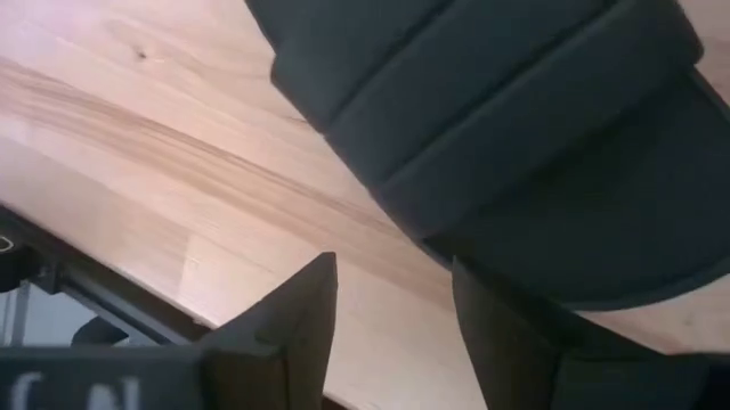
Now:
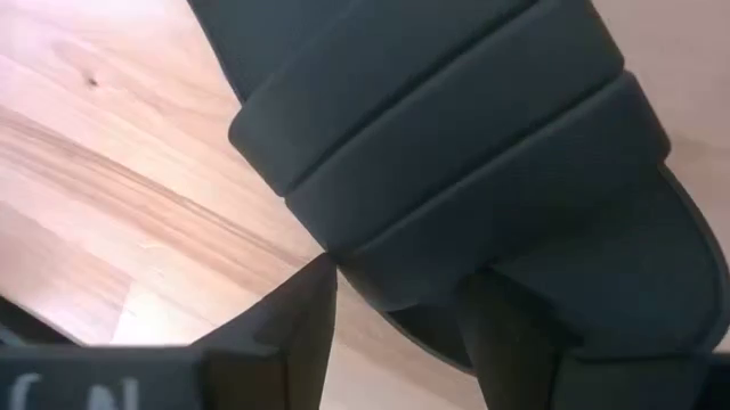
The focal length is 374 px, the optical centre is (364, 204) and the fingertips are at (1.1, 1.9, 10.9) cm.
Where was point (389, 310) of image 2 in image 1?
[422, 236]
